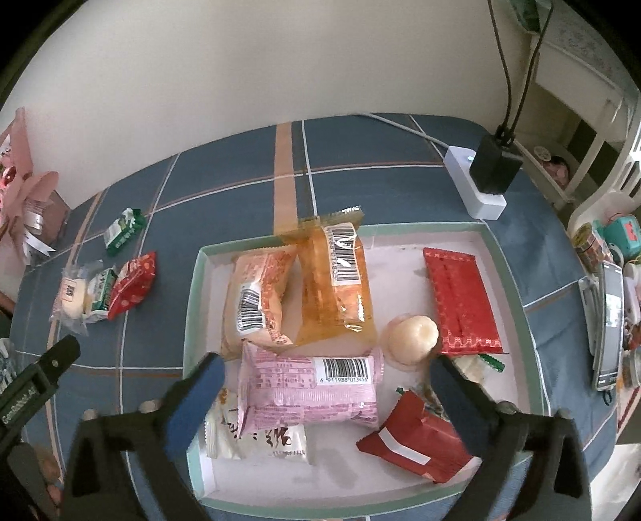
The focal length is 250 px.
the surface at (454, 374) or the surface at (516, 289) in front	surface at (454, 374)
the tray @ (509, 281) depth value (centimetres)	18.8
the surface at (507, 223) z distance from camera (centimetres)	24.7
lens-to-surface at (387, 332) distance (centimetres)	19.8
range to the surface at (159, 394) (centimetres)	18.1
the surface at (507, 285) or the surface at (273, 347) farther away	surface at (507, 285)
